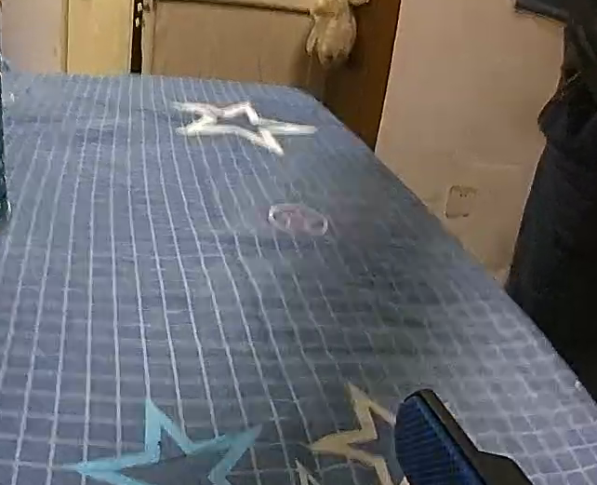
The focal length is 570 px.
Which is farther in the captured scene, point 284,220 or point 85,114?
point 85,114

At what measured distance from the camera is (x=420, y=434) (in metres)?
0.110

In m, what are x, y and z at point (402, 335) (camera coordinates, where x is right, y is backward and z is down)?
(0.057, -0.304, 0.049)

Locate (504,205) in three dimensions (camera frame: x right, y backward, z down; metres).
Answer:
(0.649, -1.709, -0.110)

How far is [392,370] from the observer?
0.278 metres

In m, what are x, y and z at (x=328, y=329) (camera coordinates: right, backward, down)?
(0.017, -0.299, 0.045)

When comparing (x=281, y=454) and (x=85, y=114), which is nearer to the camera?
(x=281, y=454)

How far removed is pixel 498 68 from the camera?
1.470 m

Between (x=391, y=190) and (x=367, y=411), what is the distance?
0.886 ft

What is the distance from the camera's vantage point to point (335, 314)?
1.022ft

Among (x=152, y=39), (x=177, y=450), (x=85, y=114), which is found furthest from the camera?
(x=152, y=39)

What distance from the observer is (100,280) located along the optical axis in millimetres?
300

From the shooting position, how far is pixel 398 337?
0.989ft

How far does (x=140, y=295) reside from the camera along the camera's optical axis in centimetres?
29.5

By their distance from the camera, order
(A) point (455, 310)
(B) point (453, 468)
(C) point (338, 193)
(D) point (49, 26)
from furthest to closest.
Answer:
(D) point (49, 26) > (C) point (338, 193) > (A) point (455, 310) > (B) point (453, 468)

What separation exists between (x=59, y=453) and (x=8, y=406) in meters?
0.034

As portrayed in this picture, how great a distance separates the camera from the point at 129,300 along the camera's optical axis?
0.950ft

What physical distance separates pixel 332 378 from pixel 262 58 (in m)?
1.435

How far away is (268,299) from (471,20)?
131.3 cm

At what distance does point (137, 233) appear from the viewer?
1.150ft

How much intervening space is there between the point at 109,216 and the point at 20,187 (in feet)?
0.261

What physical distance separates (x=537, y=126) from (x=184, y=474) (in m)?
1.654

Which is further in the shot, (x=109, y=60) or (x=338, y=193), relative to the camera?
(x=109, y=60)
